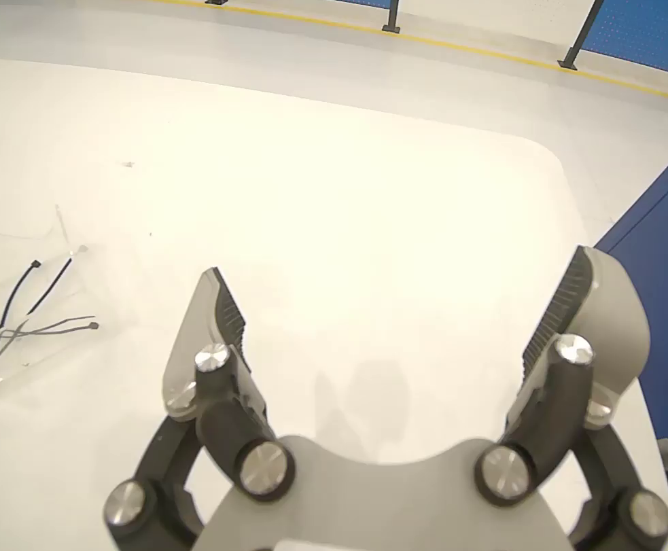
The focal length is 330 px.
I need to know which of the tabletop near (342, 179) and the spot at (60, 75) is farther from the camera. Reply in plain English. Comparing the spot at (60, 75) and the tabletop near (342, 179), the more distant object is the spot at (60, 75).
